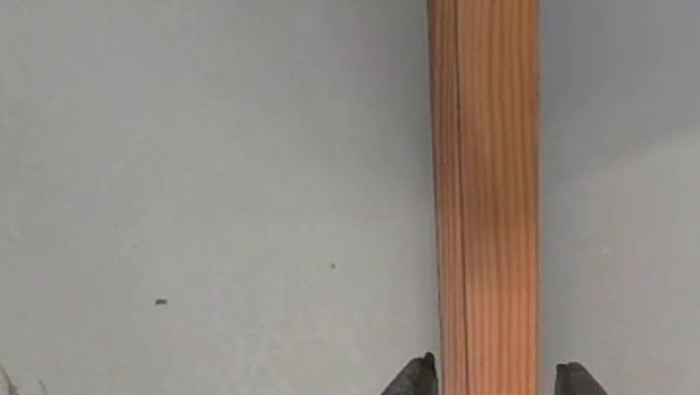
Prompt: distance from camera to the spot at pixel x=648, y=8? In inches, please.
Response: ~6.8 in

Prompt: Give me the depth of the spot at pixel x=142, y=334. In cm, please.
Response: ~20.0 cm

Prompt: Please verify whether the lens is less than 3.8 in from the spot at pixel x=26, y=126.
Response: no

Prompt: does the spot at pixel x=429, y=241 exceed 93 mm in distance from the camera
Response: yes

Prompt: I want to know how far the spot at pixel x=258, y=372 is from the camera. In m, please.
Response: ~0.200 m

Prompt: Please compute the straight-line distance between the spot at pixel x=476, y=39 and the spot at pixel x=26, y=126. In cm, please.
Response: ~10.3 cm

